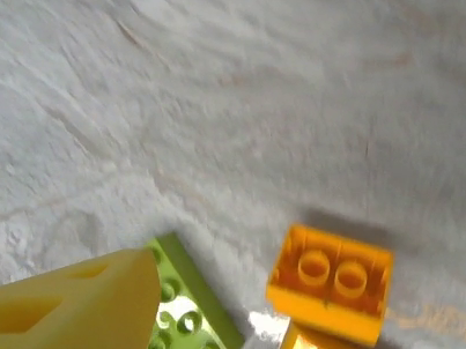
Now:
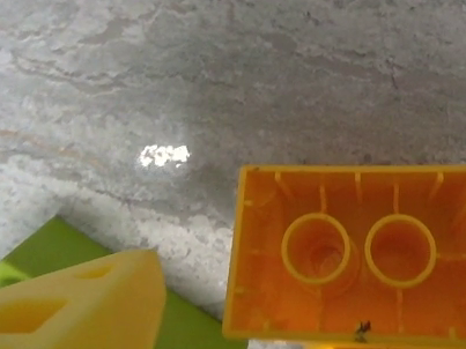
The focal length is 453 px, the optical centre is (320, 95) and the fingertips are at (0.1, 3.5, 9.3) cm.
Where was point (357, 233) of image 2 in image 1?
[333, 268]
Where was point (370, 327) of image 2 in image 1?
[331, 301]
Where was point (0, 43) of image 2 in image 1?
[192, 136]
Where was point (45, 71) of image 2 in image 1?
[207, 156]
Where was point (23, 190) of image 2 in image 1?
[163, 211]
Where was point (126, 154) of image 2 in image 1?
[227, 209]
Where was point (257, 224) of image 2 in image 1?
[289, 252]
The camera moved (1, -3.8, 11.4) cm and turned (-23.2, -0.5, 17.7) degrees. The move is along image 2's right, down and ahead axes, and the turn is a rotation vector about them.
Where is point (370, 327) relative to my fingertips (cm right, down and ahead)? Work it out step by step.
In image 1: (331, 301)
Lens distortion: small
Without the rotation = (331, 301) rotated by (23.2, 0.5, -17.7) degrees = (364, 95)
Shift in y = 95 - 327 = -232 px
Pixels from centre = 95 - 95 = 0 px
Depth = (focal length * move down - pixels from centre * move ahead) / shift = (453 * (-3.8) - 0 * 11.4) / (-232) = (-1721.4 - 0) / (-232) = -1721.4 / (-232) = 7.4 cm
Right of the camera = (x - centre x) * depth / focal length = (370 - 320) * 7.4 / 453 = 0.8 cm
Down from the camera = (y - centre y) * depth / focal length = (327 - 95) * 7.4 / 453 = 3.8 cm
From the fingertips = (right, down, depth) - fingertips = (0.8, 3.8, 7.4) - (0.1, 3.5, 9.3) = (0.7, 0.3, -1.9) cm
Between the fingers? yes
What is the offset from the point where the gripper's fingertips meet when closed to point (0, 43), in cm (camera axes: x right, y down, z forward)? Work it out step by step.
In image 1: (192, 136)
Lens distortion: small
Without the rotation = (192, 136) rotated by (23.2, 0.5, -17.7) degrees = (183, -10)
Shift in x = 183 - 0 = 183 px
Pixels from centre = 183 - 320 = -137 px
Depth = (focal length * move right - pixels from centre * move ahead) / shift = (453 * 1 - (-137) * 11.4) / 183 = (453 - (-1561.8)) / 183 = 2014.8 / 183 = 11.0 cm
Right of the camera = (x - centre x) * depth / focal length = (0 - 320) * 11.0 / 453 = -7.8 cm
Down from the camera = (y - centre y) * depth / focal length = (43 - 95) * 11.0 / 453 = -1.3 cm
From the fingertips = (right, down, depth) - fingertips = (-7.8, -1.3, 11.0) - (0.1, 3.5, 9.3) = (-7.9, -4.8, 1.7) cm
Between the fingers? no
